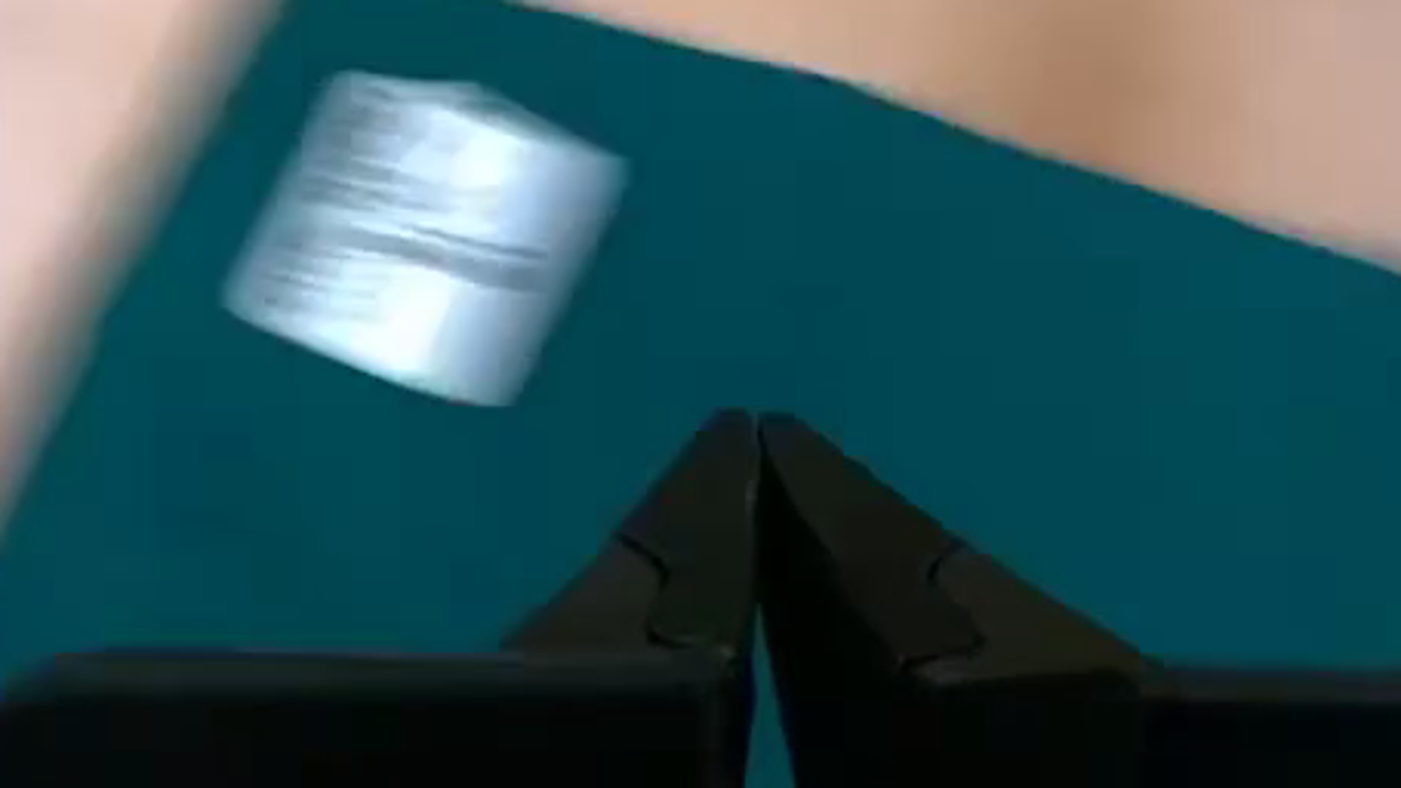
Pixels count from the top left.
Do you know how wide the label is (centimetres)? Round it. Write numbers in words.
Answer: six centimetres
Camera distance of the towel (centimetres)? Round it. Write numbers in words.
Answer: eighteen centimetres
